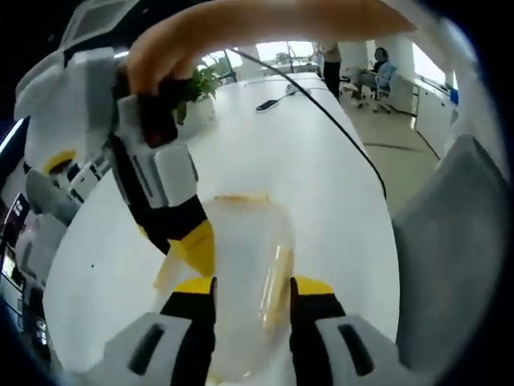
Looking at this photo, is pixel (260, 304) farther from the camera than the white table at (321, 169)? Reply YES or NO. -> NO
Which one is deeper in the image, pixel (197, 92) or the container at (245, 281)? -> Pixel (197, 92)
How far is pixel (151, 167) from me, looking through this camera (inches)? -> About 2.9 in
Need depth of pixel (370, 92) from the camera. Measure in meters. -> About 2.173 m
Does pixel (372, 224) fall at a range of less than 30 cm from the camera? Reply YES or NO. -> YES
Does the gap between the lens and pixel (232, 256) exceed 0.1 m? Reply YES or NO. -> YES
